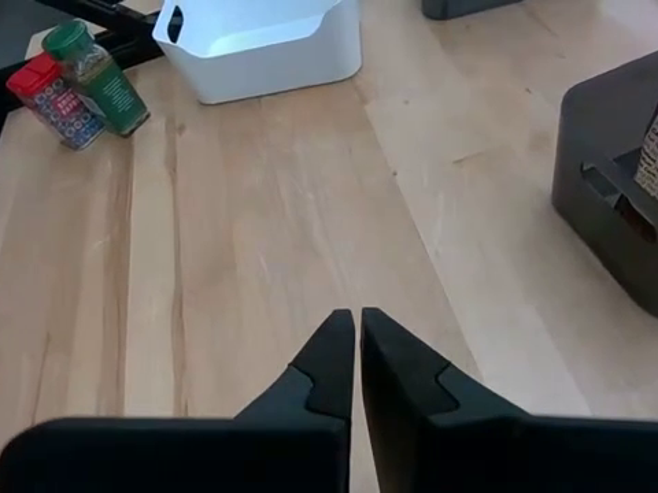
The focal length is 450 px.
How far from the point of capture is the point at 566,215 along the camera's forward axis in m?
0.305

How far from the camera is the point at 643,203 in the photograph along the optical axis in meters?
0.226

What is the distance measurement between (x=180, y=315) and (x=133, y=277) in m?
0.063

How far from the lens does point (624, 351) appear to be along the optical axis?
25.9 centimetres

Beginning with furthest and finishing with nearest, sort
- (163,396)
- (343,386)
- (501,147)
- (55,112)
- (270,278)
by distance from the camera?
(55,112) > (501,147) > (270,278) > (163,396) > (343,386)

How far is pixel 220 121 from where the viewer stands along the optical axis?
0.450 m

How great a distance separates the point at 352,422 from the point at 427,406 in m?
0.222

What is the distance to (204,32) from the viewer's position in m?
0.505

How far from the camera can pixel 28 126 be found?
20.79 inches

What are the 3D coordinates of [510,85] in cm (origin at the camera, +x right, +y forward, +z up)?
(15.8, 39.2, 14.0)

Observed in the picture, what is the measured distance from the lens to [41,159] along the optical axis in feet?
1.586

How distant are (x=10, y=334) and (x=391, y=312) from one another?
0.314 metres

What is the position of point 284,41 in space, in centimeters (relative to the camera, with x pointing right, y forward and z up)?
(-4.1, 40.1, 18.6)

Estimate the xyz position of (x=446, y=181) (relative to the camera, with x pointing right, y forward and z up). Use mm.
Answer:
(91, 349, 51)

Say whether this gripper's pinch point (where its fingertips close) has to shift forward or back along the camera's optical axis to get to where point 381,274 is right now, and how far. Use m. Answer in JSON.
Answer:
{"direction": "forward", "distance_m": 0.208}

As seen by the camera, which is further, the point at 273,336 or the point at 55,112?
the point at 55,112

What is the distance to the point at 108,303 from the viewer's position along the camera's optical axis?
353 millimetres

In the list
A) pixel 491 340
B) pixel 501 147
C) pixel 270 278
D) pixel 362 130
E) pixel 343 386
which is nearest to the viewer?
pixel 343 386

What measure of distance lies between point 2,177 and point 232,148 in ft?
0.922

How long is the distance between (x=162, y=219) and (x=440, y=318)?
25.3 centimetres

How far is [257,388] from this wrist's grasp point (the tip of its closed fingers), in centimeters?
20.3

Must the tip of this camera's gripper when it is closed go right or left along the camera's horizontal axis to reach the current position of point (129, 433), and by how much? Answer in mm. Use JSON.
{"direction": "left", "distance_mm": 22}

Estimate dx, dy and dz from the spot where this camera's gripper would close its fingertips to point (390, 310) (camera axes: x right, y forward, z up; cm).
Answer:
(3.5, 19.2, -2.4)

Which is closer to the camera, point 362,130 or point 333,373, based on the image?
point 333,373

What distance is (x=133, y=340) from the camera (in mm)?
329

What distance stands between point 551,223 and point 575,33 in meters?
0.214

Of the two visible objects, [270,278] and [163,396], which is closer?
[163,396]
